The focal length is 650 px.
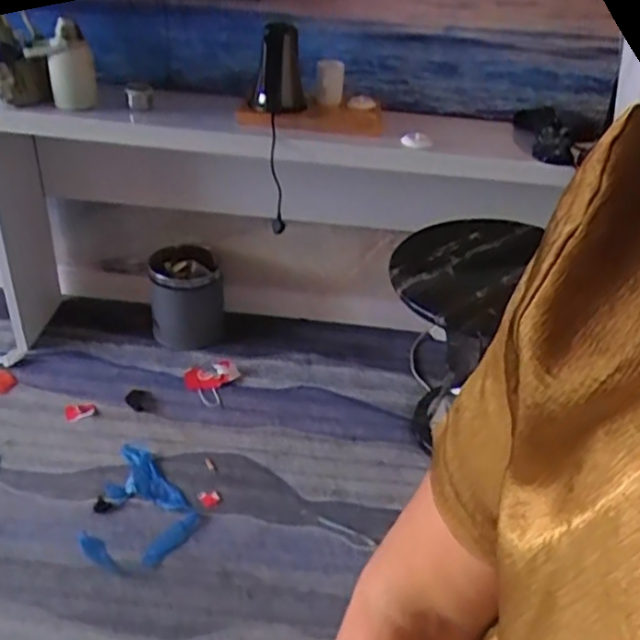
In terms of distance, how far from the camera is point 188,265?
2.03 m

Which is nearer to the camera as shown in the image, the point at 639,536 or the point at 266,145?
the point at 639,536

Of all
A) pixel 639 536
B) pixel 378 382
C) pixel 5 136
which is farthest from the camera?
pixel 378 382

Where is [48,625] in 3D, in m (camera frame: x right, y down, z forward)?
(-0.548, 0.616, 1.306)

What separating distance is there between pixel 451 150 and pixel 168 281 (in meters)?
0.90

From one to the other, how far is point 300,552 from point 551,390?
136.1 cm

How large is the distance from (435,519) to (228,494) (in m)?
1.34

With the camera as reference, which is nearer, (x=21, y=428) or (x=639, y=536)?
(x=639, y=536)

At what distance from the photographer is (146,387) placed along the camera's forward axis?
1.91 m

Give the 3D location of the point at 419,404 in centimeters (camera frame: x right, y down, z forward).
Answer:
(29.7, 25.3, 194.0)

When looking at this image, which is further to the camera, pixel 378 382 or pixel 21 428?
pixel 378 382

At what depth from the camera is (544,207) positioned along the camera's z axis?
5.747 feet

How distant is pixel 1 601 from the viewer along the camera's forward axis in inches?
52.62

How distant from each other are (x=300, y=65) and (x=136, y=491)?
1164mm

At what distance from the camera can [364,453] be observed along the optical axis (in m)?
1.75

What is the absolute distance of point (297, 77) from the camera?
172.9 centimetres

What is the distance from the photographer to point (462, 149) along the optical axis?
173.6cm

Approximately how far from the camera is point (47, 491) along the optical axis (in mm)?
1570

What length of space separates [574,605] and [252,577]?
4.144ft

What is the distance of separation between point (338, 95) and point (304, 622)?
133.6 centimetres

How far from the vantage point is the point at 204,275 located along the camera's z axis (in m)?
2.02

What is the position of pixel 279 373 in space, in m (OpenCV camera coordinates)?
(-0.125, 0.168, 2.013)

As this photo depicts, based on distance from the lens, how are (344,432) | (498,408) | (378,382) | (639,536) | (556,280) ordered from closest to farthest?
(639,536) → (556,280) → (498,408) → (344,432) → (378,382)
